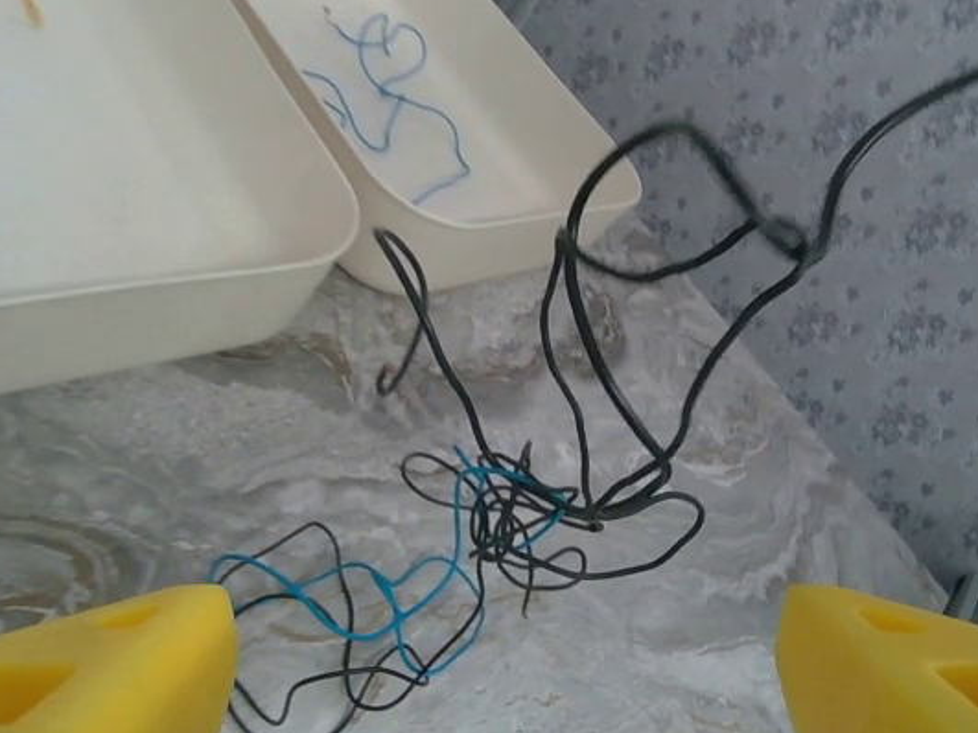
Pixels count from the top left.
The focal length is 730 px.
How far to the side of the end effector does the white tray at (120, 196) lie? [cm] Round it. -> 20 to the left
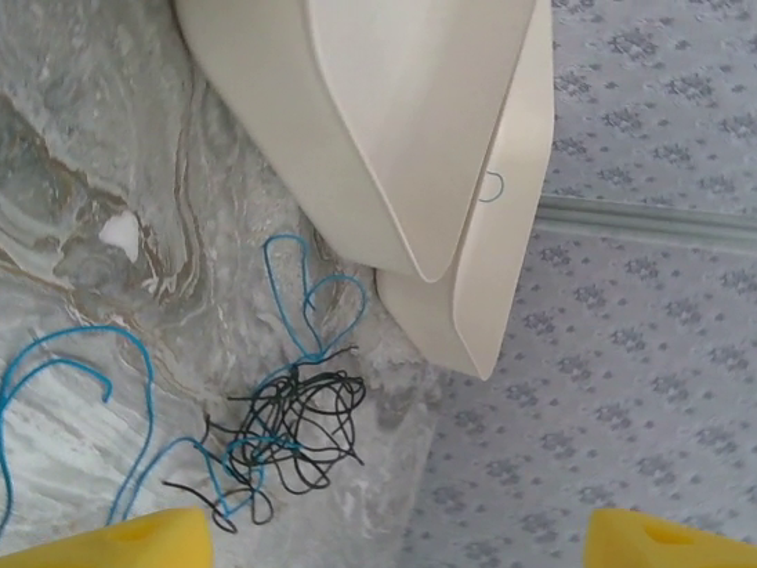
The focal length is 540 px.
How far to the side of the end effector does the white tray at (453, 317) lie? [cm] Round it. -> 5 to the right
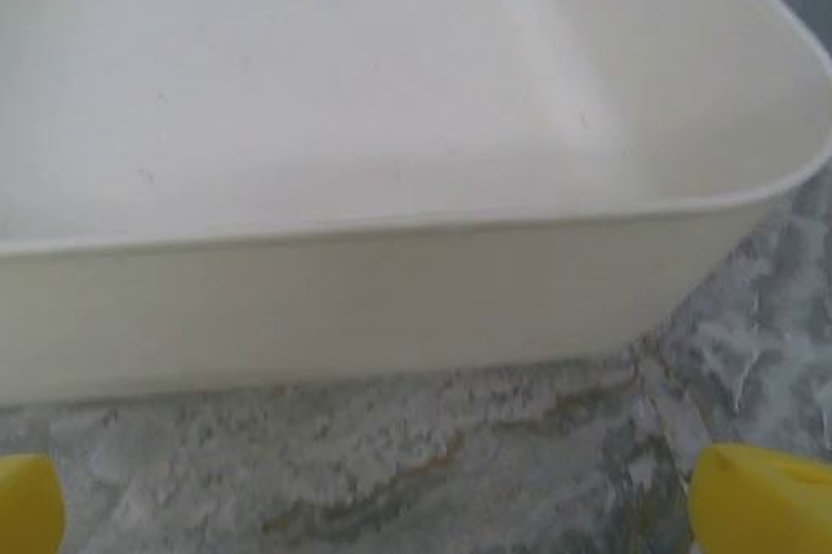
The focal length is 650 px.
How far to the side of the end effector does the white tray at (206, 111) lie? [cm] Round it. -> 6 to the left
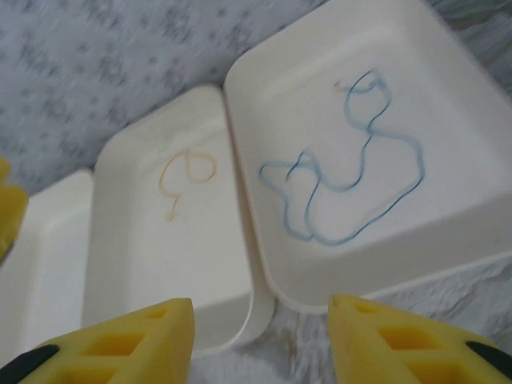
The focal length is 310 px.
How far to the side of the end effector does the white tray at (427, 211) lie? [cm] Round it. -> 18 to the right
